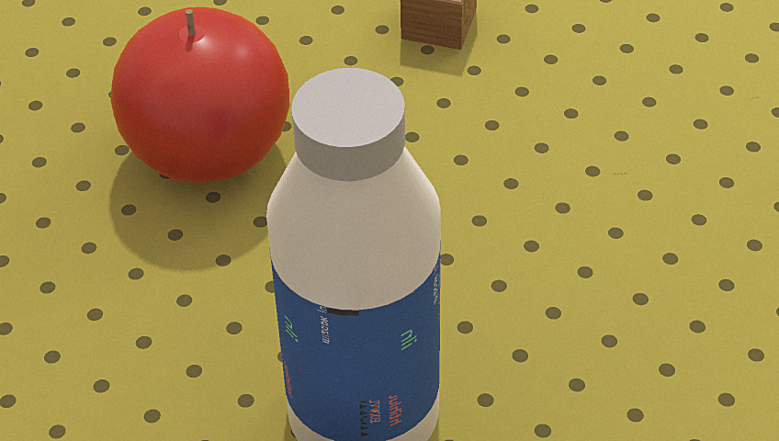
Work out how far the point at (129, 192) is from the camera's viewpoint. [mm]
About 607 mm
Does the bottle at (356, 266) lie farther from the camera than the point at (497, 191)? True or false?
False
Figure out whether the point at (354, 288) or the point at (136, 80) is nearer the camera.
The point at (354, 288)
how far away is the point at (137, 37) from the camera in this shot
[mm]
About 585 mm
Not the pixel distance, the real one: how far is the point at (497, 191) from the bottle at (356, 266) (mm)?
About 161 mm
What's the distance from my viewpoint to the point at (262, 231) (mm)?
About 593 mm
